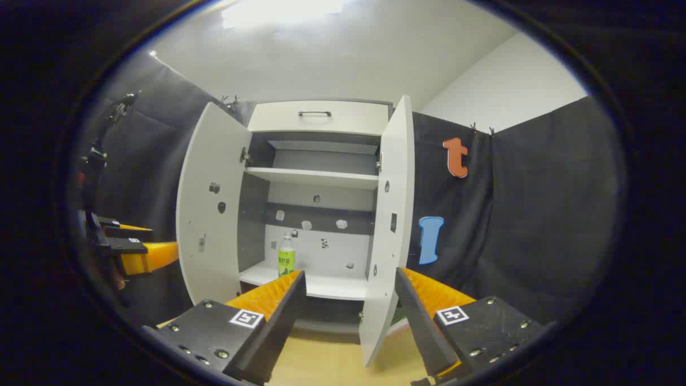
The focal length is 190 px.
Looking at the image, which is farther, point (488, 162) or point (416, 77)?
point (416, 77)

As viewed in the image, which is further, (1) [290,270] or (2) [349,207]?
(2) [349,207]

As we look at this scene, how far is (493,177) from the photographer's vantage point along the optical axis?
86.5 centimetres

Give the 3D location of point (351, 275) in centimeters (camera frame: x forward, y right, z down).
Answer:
(76.6, 3.7, 43.7)

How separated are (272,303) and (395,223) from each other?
276mm

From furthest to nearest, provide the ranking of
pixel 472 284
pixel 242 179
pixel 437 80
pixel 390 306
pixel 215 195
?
pixel 437 80, pixel 472 284, pixel 242 179, pixel 215 195, pixel 390 306

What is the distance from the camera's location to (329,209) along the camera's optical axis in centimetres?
81.9

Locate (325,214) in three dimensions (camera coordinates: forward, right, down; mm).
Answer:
(817, -80, 114)

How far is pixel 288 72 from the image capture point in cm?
165.9

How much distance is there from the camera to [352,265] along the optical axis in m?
0.79

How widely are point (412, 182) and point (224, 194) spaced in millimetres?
504

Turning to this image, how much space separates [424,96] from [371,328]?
272.3 centimetres

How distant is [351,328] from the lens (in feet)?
1.72

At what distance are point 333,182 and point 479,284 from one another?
1.14 meters

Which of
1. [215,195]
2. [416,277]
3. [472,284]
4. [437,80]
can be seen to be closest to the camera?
[416,277]

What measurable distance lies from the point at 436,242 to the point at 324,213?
0.65 m

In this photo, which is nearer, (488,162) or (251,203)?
(251,203)

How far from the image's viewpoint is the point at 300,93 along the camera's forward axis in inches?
82.46

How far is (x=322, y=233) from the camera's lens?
0.81 m

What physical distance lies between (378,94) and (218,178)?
2367 millimetres

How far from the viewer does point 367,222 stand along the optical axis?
2.657ft

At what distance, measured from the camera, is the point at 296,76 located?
1.75 m

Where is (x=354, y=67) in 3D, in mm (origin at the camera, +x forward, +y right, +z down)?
(1615, 114, -1658)
